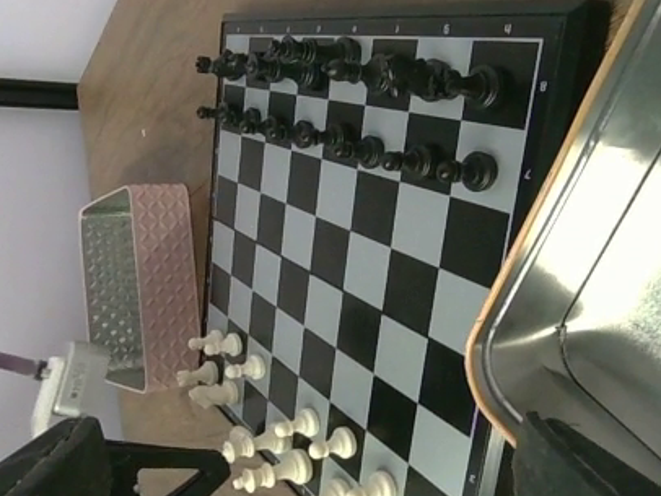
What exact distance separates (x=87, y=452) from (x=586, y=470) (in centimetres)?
6.5

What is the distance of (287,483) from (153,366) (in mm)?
152

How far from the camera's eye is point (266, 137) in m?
0.39

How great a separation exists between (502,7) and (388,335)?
154 mm

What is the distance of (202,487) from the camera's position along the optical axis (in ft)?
1.27

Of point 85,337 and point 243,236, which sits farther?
point 85,337

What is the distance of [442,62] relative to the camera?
0.26m

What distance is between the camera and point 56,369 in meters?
0.34

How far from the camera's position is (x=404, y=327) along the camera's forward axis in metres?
0.30

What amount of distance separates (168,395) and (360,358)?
1.097 feet

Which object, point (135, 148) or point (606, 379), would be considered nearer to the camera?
point (606, 379)

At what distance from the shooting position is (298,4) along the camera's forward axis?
0.38 metres

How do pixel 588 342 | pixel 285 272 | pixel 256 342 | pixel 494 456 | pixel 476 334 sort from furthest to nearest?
pixel 256 342, pixel 285 272, pixel 494 456, pixel 588 342, pixel 476 334

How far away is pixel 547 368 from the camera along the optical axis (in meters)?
0.23

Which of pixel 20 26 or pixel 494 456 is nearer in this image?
pixel 494 456

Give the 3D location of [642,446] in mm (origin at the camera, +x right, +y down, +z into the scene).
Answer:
(105, 67, 219)

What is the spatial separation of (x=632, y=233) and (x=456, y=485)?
13.1cm

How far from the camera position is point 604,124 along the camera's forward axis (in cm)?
17.9

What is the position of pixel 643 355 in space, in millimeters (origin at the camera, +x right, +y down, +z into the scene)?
(105, 36, 218)

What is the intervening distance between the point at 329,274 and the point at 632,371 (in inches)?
6.36

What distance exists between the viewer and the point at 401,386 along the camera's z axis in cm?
30.1

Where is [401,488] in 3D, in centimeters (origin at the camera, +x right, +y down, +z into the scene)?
(3.3, 11.4, 30.7)

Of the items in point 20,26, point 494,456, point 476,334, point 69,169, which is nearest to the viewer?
point 476,334
